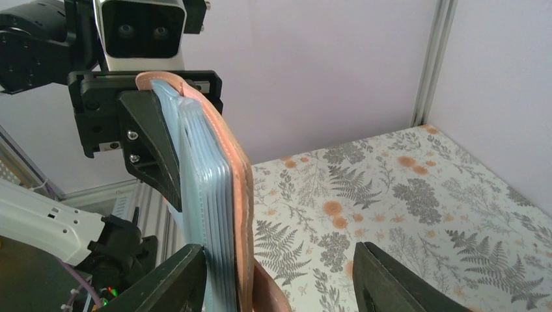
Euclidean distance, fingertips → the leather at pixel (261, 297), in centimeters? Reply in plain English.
From the fingertips, the distance to the leather at pixel (261, 297) comes to 1.5 centimeters.
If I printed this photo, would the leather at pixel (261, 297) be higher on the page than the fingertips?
No.
